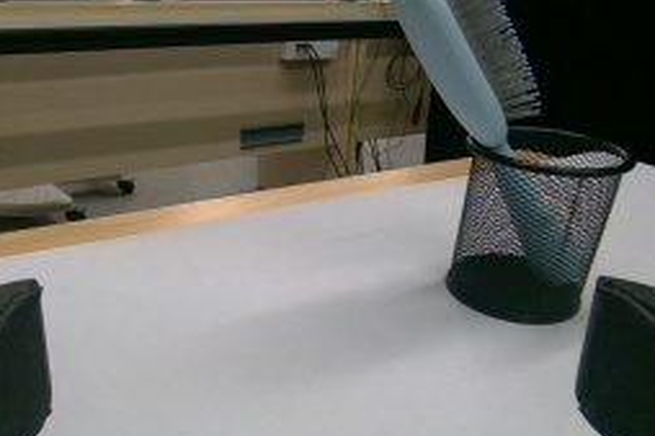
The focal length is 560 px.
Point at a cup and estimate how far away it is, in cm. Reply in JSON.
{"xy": [540, 192], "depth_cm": 29.8}
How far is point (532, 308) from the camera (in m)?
0.330
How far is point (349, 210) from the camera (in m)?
0.495
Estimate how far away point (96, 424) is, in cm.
25.5
